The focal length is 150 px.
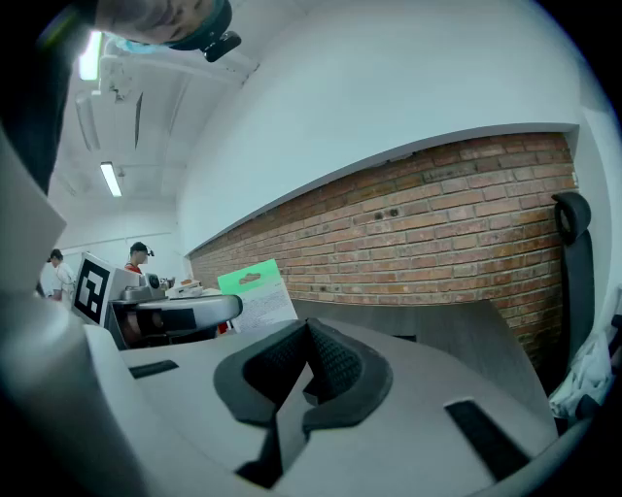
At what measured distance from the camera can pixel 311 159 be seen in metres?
0.643

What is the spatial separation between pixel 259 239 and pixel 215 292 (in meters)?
1.055

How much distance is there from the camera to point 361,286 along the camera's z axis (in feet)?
2.386

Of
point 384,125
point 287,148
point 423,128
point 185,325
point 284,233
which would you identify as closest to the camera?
point 185,325

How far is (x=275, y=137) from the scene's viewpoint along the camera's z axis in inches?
29.77

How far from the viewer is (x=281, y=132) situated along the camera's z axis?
724 millimetres

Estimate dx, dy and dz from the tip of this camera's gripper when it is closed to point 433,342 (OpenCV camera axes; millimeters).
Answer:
(408, 263, 231)

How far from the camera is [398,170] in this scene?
548mm

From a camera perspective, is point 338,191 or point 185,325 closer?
point 185,325

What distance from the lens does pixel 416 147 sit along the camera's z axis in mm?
424

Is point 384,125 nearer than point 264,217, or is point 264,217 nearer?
point 384,125

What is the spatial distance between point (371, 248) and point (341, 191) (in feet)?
1.069

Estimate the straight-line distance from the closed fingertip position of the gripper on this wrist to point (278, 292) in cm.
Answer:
6.7

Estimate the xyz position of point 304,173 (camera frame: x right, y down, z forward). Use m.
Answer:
(-0.024, -0.349, 0.677)

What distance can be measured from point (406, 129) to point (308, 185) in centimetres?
49.2

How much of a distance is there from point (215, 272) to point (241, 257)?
96.5 centimetres

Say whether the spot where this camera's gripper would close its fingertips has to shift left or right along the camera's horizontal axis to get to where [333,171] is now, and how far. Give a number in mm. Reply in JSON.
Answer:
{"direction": "right", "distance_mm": 111}

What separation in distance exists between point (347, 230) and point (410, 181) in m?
0.375

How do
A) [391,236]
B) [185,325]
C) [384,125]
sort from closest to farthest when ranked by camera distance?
[185,325] → [384,125] → [391,236]

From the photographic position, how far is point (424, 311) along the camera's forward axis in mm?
511

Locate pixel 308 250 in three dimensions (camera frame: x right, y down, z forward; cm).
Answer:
(-0.6, 3.9, 89.8)

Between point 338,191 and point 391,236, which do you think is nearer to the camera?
point 391,236

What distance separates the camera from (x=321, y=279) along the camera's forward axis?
87.0 cm

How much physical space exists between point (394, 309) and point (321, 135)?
0.884 metres

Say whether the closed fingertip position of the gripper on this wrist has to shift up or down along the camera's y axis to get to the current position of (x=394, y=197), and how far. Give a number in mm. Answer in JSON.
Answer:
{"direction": "up", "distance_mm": 261}

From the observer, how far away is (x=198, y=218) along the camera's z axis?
175.6 cm

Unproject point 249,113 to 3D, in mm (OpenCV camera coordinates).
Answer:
(-474, -1039, 881)
